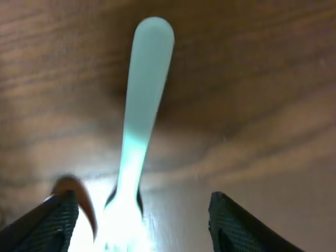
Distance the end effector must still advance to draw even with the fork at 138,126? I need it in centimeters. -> 5.2
